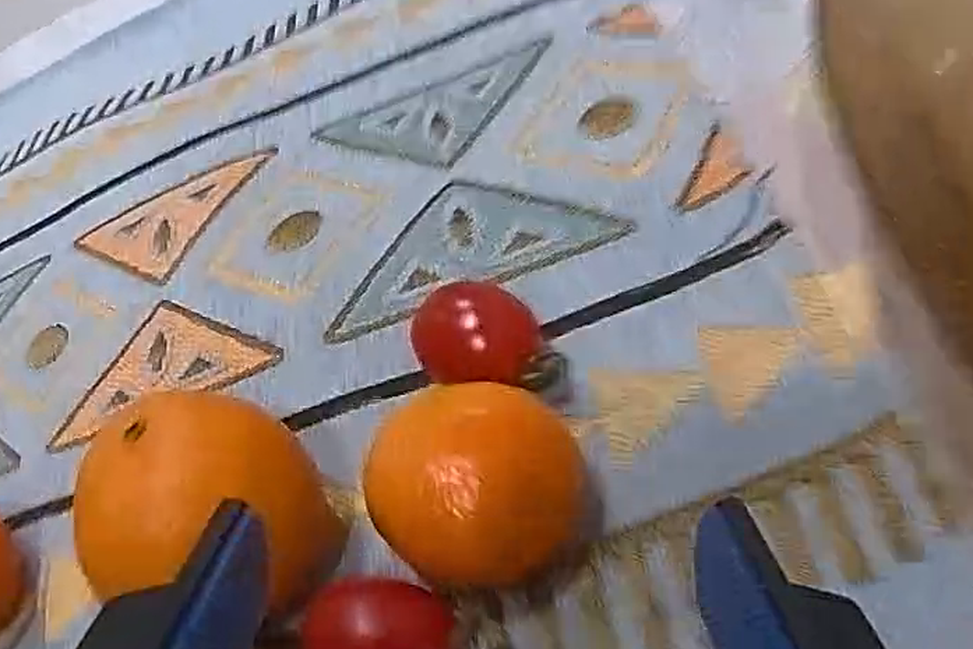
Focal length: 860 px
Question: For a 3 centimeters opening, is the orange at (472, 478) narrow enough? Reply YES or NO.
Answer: NO

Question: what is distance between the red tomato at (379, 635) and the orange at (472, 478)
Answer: roughly 3.5 centimeters

